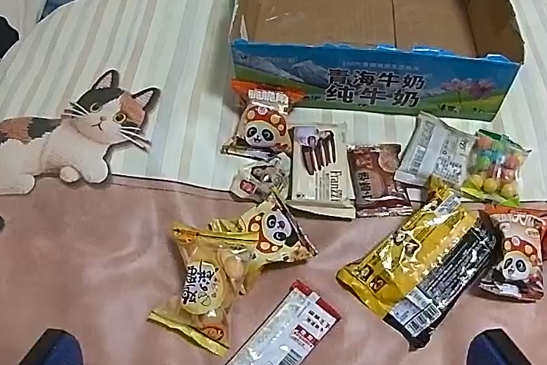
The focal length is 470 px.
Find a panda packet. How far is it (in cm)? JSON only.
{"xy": [516, 260], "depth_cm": 49.0}
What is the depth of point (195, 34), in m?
0.622
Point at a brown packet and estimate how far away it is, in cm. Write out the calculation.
Position in the image: (376, 178)
Endpoints: (374, 145), (386, 216)
Span in pixels = √((386 - 374)² + (216 - 145)²) = 72 px
Actual span ≈ 8.6 cm
Depth = focal length · actual span / span in pixels = 470 · 8.6 / 72 = 56.1 cm
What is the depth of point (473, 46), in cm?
64.0
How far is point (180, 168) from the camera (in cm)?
54.3
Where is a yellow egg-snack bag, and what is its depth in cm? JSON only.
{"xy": [203, 287], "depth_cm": 48.4}
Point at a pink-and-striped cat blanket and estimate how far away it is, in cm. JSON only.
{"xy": [84, 255], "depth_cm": 49.5}
